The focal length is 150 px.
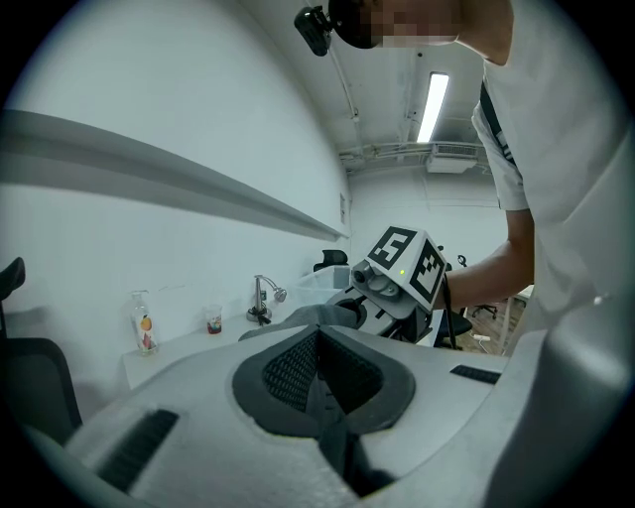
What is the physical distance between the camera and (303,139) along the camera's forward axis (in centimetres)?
122.1

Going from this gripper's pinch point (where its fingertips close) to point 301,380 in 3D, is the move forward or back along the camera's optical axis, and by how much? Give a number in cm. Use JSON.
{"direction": "back", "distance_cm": 3.4}

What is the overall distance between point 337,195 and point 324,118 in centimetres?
115.4

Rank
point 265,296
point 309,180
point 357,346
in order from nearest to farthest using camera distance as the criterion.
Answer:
point 357,346, point 265,296, point 309,180

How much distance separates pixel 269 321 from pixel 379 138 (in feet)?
10.054

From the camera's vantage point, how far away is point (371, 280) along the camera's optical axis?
0.177m

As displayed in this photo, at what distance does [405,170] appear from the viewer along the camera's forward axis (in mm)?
2575

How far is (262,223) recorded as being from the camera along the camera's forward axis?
3.277 feet

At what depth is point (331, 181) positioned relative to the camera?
1.995 m

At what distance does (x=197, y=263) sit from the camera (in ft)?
1.968

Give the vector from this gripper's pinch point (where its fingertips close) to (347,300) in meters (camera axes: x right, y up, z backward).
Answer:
(0.037, -0.010, -0.088)

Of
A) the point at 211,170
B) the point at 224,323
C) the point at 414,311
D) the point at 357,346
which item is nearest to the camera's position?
the point at 357,346

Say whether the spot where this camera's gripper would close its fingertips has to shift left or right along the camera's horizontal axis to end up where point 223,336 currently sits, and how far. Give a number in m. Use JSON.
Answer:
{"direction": "left", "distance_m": 0.420}

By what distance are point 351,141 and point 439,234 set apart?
7.647 feet

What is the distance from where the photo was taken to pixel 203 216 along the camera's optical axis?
24.41 inches

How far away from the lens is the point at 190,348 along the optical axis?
43.6cm

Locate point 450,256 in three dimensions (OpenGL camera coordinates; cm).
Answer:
(259.7, -4.6, -230.1)

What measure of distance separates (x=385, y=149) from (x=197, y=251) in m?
3.099

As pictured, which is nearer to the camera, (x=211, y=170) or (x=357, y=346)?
(x=357, y=346)

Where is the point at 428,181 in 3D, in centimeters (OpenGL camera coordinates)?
(225.7, 146.0, -241.3)

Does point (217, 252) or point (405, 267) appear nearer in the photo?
point (405, 267)

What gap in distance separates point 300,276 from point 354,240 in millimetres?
1910

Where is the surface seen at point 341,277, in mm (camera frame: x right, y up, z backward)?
(165, -143, -909)

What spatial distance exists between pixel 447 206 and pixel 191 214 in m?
3.659

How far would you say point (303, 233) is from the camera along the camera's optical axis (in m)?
1.540

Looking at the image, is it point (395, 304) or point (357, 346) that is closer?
point (357, 346)

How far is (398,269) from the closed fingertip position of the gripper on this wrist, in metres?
0.089
